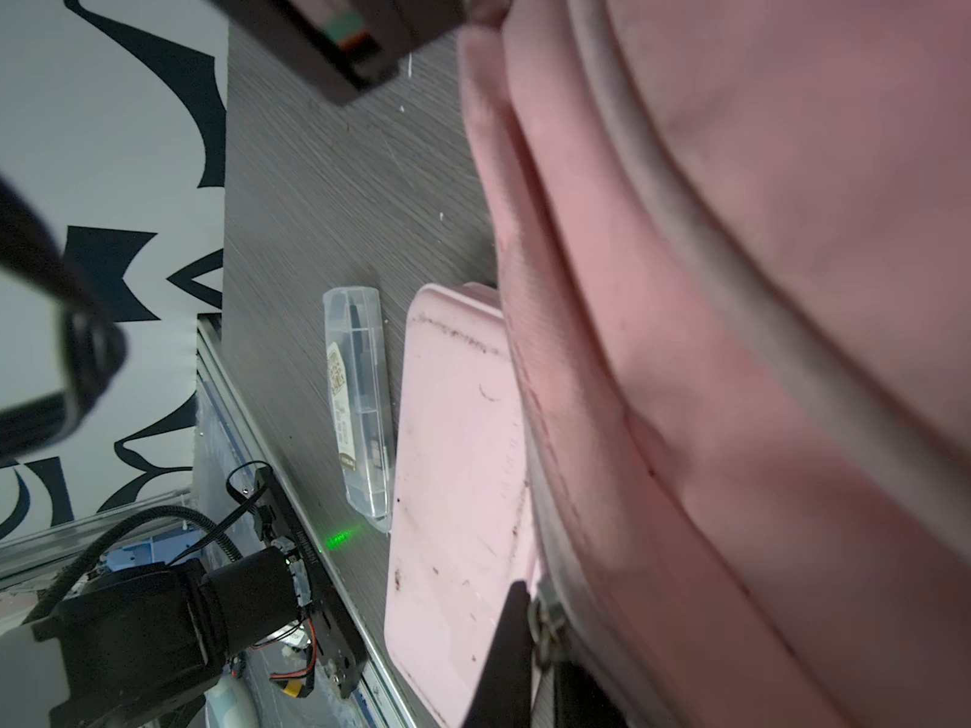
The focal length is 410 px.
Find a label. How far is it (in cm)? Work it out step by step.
Position in the image: (336, 372)
Opposite edges: (333, 342), (347, 468)
Apparent span = √((347 - 333)² + (468 - 342)²) = 127 px
Actual span ≈ 7.2 cm
Distance = focal length × actual span / apparent span = 410 × 7.2 / 127 = 23.2 cm
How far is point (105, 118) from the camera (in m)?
0.348
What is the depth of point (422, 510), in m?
0.183
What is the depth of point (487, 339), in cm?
14.2
